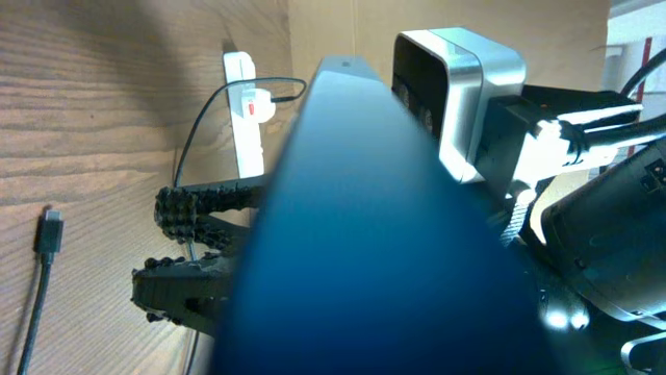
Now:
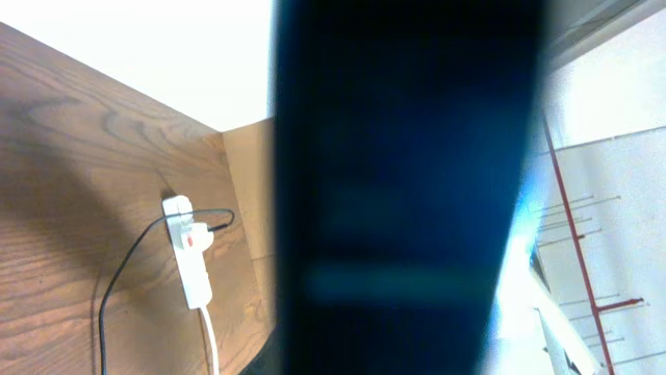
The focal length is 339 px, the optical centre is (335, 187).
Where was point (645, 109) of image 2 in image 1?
out of view
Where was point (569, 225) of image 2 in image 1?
hidden
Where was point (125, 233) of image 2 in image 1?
[183, 80]
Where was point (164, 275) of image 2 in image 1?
[220, 141]
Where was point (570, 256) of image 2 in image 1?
hidden
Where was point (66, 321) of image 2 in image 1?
[121, 170]
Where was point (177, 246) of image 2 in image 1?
[235, 111]
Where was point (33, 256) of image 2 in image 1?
[83, 82]
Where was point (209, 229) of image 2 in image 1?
[272, 100]
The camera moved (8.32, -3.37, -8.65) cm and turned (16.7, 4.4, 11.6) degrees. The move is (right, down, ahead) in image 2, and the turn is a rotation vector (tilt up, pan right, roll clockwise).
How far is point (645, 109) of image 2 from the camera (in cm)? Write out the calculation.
In image 1: out of view, so can't triangulate
Estimated depth ≈ 275.0 cm
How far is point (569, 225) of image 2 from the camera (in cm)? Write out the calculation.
In image 1: hidden, so can't triangulate
Estimated depth ≈ 307.4 cm
